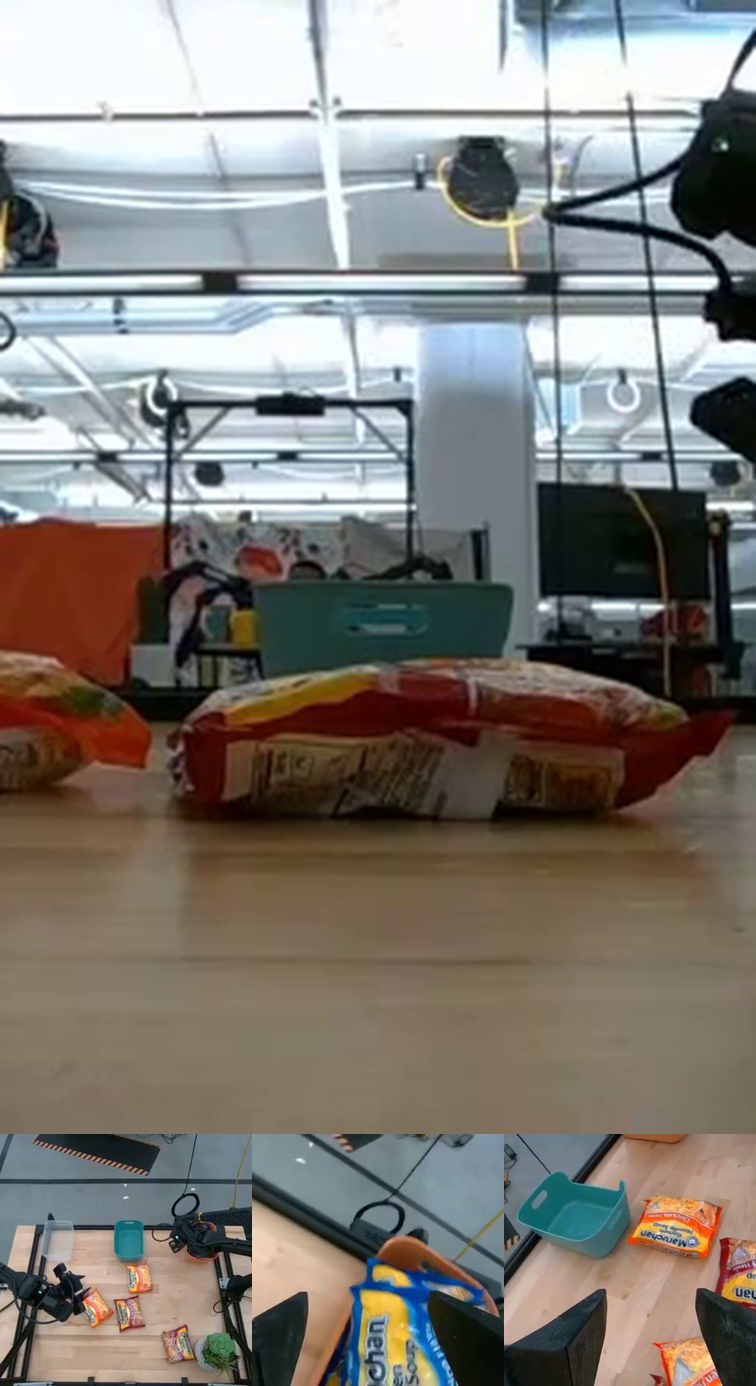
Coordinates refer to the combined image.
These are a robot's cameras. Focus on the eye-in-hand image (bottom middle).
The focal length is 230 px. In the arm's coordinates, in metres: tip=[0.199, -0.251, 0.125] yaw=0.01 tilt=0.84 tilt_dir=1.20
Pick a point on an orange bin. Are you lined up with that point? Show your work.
Orange bin: pixel (423, 1254)
Going straight down, the gripper lands at: (303, 1328)
Offset right in the image ~ 0.093 m
Offset up in the image ~ 0.064 m
Image right, in the arm's axes = (cos(yaw), sin(yaw)) = (cos(0.01), sin(0.01)) = (1.000, 0.010)
Image up, in the arm's axes = (-sin(yaw), cos(yaw)) = (-0.010, 1.000)
Move = offset right * image right + offset up * image up = 0.093 * (1.000, 0.010) + 0.064 * (-0.010, 1.000) = (0.092, 0.065) m
New position = tip + move = (0.199, -0.251) + (0.092, 0.065) = (0.291, -0.186) m
Distance to move = sqrt(0.092**2 + 0.065**2) = 0.113 m
Lined up (within 0.02 m)? 0.113 >= 0.02, so no
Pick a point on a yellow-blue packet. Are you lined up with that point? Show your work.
Yellow-blue packet: pixel (392, 1333)
Going straight down, the gripper lands at: (303, 1328)
Offset right in the image ~ 0.040 m
Offset up in the image ~ -0.011 m
Image right, in the arm's axes = (cos(yaw), sin(yaw)) = (cos(0.01), sin(0.01)) = (1.000, 0.010)
Image up, in the arm's axes = (-sin(yaw), cos(yaw)) = (-0.010, 1.000)
Move = offset right * image right + offset up * image up = 0.040 * (1.000, 0.010) + (-0.011) * (-0.010, 1.000) = (0.040, -0.011) m
New position = tip + move = (0.199, -0.251) + (0.040, -0.011) = (0.239, -0.262) m
Distance to move = sqrt(0.040**2 + (-0.011)**2) = 0.041 m
Lined up (within 0.02 m)? 0.041 >= 0.02, so no
